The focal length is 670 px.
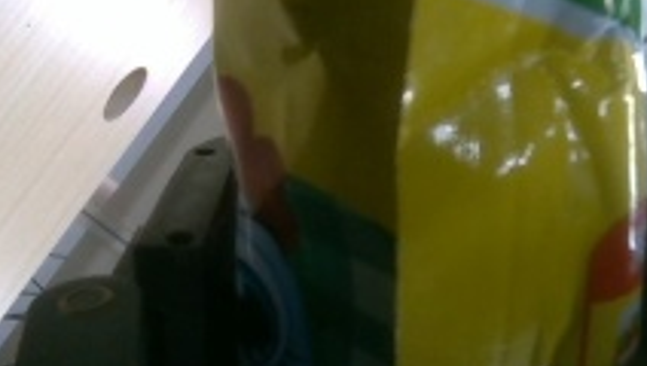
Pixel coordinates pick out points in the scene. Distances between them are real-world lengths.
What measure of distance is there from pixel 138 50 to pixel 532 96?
45.9 cm

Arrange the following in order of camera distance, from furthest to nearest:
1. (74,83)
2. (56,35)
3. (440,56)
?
(74,83) → (56,35) → (440,56)

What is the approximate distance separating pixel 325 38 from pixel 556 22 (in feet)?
0.07

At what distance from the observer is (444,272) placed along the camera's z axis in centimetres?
6.3

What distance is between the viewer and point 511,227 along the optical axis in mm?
64

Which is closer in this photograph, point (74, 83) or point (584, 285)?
point (584, 285)

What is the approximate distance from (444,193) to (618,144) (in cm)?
1.9

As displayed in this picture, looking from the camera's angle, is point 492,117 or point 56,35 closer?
point 492,117

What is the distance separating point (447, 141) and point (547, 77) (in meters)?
0.01

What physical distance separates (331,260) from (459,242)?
13 millimetres

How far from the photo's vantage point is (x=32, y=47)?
355 mm

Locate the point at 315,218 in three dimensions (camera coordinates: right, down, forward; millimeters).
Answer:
(-1, 3, 65)

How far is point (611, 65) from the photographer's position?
6.5cm

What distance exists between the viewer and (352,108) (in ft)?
0.20

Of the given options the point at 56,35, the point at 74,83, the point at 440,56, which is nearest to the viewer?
the point at 440,56

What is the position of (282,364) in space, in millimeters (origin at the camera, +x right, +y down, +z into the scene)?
(-4, 19, 72)

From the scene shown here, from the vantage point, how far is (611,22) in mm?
64

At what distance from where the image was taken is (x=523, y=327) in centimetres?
6.7

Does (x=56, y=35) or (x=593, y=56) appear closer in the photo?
(x=593, y=56)

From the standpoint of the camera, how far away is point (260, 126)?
0.220ft

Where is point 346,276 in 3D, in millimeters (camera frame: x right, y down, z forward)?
(2, 9, 66)

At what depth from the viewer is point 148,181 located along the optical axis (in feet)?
5.57
